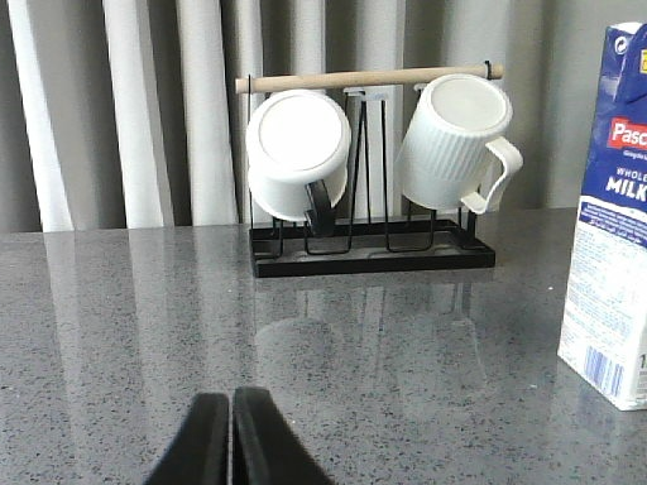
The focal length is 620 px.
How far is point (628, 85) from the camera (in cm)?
33.2
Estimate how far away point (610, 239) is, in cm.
34.8
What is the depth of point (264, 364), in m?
0.411
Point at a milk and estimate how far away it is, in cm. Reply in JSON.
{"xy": [612, 215], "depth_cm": 34.7}
